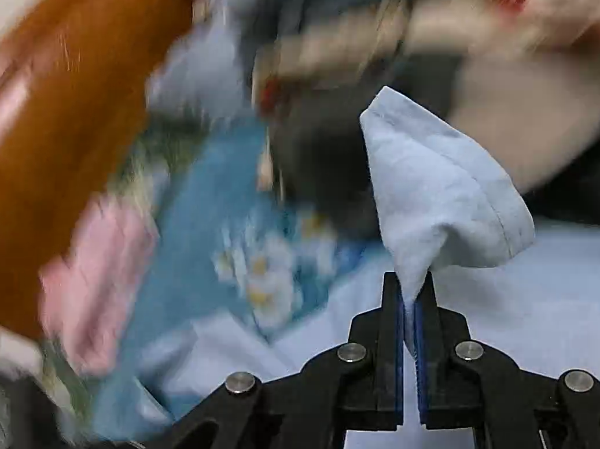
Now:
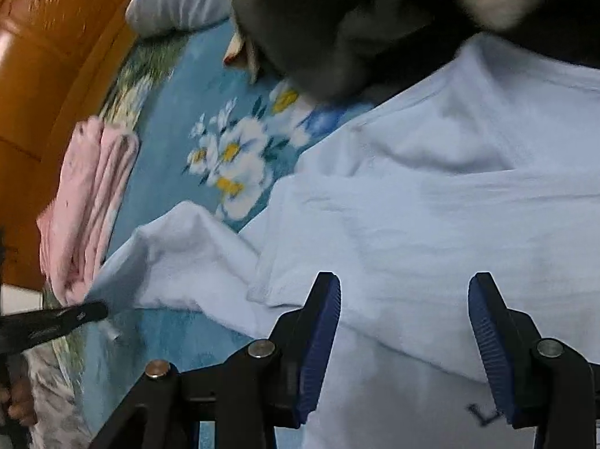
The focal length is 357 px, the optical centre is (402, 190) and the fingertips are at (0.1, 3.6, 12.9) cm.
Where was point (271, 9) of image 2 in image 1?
[311, 159]
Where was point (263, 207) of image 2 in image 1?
[294, 324]
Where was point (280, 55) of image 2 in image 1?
[314, 192]
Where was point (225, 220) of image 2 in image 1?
[257, 328]
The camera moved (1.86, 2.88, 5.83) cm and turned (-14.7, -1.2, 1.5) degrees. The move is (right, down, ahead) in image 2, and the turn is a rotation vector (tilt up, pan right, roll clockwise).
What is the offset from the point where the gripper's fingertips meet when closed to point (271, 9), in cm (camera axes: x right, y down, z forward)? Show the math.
In image 1: (311, 159)
Lens distortion: too large to triangulate
Depth by eye ≈ 20.7 cm
Right of the camera ≈ -8.8 cm
Down from the camera ≈ -12.2 cm
Offset = (right, down, depth) - fingertips = (-8.8, -12.2, 20.7) - (0.1, 3.6, 12.9) = (-8.9, -15.8, 7.8) cm
Is that point where the fingertips would close? no
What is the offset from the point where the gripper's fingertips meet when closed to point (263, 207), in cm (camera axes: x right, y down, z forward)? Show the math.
In image 1: (294, 324)
Lens distortion: large, but it has little effect on this depth
With the camera's turn undone = (294, 324) rotated by (14.7, 1.2, -1.5) degrees = (310, 229)
Shift in x = 310 - 263 = 47 px
Pixels from centre = 310 - 402 = -92 px
Depth = (focal length × move right - pixels from centre × move ahead) / shift = (357 × 1.86 - (-92) × 5.83) / 47 = (664.02 - (-536.36)) / 47 = 1200.38 / 47 = 25.5 cm
Right of the camera ≈ -10.5 cm
Down from the camera ≈ 1.3 cm
Offset = (right, down, depth) - fingertips = (-10.5, 1.3, 25.5) - (0.1, 3.6, 12.9) = (-10.6, -2.3, 12.6) cm
Is that point where the fingertips would close? no
